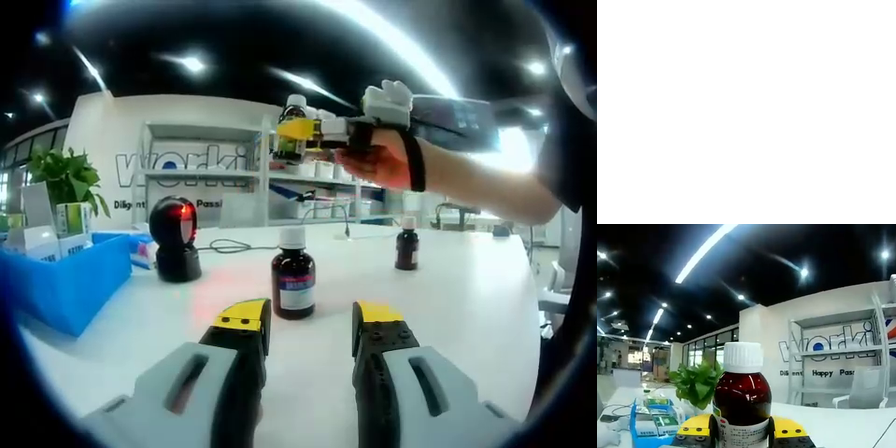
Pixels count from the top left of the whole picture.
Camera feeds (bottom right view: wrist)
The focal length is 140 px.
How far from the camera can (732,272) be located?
8.181ft

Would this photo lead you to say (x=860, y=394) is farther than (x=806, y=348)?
No

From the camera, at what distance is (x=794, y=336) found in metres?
2.48

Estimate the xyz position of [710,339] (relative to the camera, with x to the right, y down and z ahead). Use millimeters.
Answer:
(-1531, 149, 5678)

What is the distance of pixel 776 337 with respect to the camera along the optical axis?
3.04m

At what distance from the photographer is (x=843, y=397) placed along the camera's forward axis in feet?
3.61

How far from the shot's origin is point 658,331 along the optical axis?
5583 millimetres

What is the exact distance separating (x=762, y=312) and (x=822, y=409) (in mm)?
2885

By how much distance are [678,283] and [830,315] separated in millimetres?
2751

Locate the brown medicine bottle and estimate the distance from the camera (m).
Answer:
[741,414], 0.079 m

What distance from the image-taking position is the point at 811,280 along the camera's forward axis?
239.9 cm

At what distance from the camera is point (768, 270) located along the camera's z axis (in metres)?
2.38

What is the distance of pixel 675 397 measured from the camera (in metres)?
0.96

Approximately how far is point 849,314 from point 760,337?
197.8 centimetres

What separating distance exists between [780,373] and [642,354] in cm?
594.7

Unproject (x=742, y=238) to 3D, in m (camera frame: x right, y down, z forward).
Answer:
(-0.058, -1.491, 1.694)

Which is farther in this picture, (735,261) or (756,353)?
(735,261)
